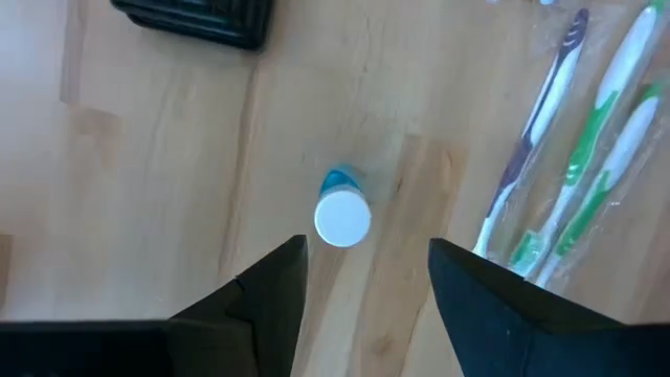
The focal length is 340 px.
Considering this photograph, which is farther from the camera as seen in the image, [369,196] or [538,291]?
[369,196]

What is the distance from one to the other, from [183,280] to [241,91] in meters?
0.132

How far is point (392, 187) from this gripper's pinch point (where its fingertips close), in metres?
0.116

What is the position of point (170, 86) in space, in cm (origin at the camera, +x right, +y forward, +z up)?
(-10.5, 21.0, 6.6)

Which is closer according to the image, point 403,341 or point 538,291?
point 538,291

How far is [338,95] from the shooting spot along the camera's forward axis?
0.212 metres

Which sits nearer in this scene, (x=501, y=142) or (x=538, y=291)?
(x=538, y=291)

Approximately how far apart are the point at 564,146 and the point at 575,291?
10.1 cm

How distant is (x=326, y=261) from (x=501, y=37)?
181 mm

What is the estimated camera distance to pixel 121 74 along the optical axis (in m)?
0.208

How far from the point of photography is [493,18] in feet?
0.673

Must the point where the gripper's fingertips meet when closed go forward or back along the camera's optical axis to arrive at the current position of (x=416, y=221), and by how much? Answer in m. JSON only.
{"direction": "forward", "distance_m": 0.115}

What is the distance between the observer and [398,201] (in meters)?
0.222

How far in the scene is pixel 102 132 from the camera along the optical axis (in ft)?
0.700

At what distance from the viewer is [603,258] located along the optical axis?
228 millimetres

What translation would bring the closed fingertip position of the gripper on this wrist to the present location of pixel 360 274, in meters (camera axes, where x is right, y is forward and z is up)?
(0.005, 0.123, -0.038)

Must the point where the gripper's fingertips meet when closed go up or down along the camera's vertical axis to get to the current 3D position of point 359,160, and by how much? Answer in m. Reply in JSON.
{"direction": "up", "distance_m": 0.039}

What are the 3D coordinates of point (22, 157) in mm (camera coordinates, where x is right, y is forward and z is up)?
(-202, 215, 22)

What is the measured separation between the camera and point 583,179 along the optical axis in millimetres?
220

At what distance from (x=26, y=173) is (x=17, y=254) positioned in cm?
5.7

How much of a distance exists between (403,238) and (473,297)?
151 millimetres

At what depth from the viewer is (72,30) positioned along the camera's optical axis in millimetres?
202

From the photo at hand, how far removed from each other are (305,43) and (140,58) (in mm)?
101

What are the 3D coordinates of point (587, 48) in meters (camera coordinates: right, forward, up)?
(0.155, 0.208, 0.089)

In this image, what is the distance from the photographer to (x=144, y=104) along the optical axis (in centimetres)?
21.1
